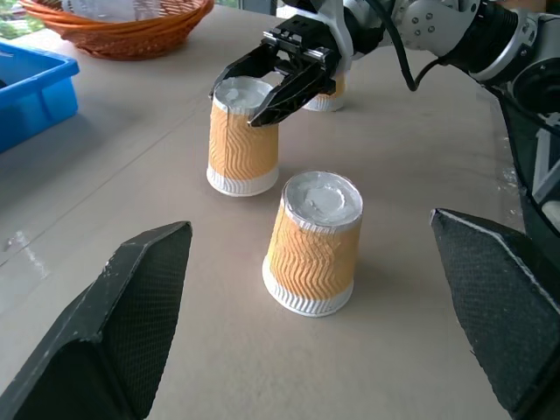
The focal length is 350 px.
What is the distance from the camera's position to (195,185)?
0.338m

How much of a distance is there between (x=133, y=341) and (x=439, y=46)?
343mm

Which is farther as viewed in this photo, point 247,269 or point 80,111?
point 80,111

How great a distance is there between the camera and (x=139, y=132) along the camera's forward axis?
15.68 inches

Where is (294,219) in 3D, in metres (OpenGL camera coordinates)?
(0.008, -0.004, -0.202)

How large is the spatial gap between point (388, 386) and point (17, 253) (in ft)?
0.975

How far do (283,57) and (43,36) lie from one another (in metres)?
0.466

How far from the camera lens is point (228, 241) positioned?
292mm

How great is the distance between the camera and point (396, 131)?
1.396 ft

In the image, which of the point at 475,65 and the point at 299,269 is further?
the point at 475,65

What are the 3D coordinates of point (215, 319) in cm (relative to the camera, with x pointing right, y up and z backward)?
(-4.6, -7.6, -24.2)

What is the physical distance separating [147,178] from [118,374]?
0.307 metres

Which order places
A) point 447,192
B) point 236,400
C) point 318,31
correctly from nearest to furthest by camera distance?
point 236,400 < point 318,31 < point 447,192

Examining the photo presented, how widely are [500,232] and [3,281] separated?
0.319 meters

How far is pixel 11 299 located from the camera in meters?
0.246

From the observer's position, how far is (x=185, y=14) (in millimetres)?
509

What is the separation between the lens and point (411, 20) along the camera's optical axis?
291mm

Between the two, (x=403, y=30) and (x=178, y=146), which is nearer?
(x=403, y=30)

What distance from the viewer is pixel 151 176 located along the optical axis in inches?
13.57

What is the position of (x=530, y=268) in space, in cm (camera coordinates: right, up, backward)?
(4.7, -1.1, -6.4)

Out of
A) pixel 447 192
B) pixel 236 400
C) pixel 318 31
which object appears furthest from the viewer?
pixel 447 192

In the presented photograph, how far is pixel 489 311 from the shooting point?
0.244ft

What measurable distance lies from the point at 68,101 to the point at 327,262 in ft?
1.226
